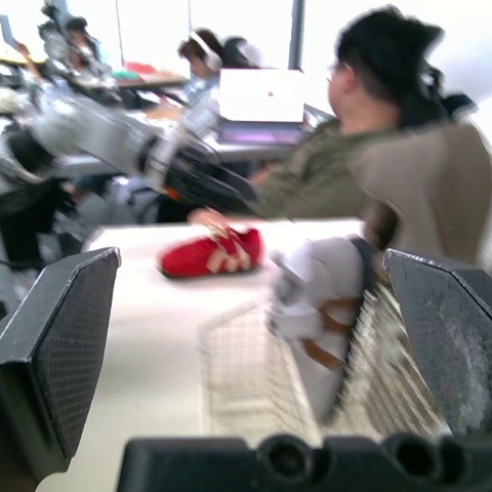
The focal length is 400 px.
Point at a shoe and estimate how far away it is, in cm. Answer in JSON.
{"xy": [230, 251], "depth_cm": 59.1}
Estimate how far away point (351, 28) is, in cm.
85.9
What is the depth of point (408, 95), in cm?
86.6
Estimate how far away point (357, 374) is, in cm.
39.2
